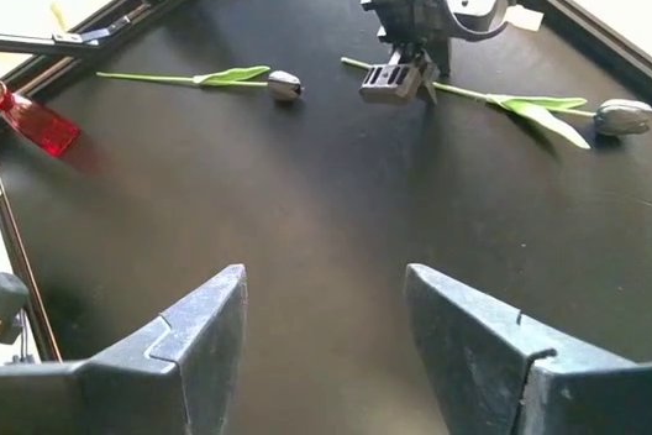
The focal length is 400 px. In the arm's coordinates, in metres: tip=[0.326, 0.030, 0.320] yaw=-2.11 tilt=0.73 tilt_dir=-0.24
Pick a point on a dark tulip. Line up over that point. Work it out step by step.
Dark tulip: pixel (622, 118)
Where the gripper would land: (387, 333)
Offset right in the picture ≈ 0.246 m
Offset up in the picture ≈ 0.203 m
Picture right, in the arm's axes = (cos(yaw), sin(yaw)) = (cos(-2.11), sin(-2.11)) = (-0.513, -0.858)
Picture up, in the arm's axes = (-sin(yaw), cos(yaw)) = (0.858, -0.513)
Move = offset right × picture right + offset up × picture up = 0.246 × (-0.513, -0.858) + 0.203 × (0.858, -0.513) = (0.048, -0.315) m
Target = tip + move = (0.326, 0.030) + (0.048, -0.315) = (0.374, -0.285) m
Length of the move = √(0.048² + (-0.315)²) = 0.319 m
Lined up to begin with (within 0.02 m)? 0.319 ≥ 0.02, so no
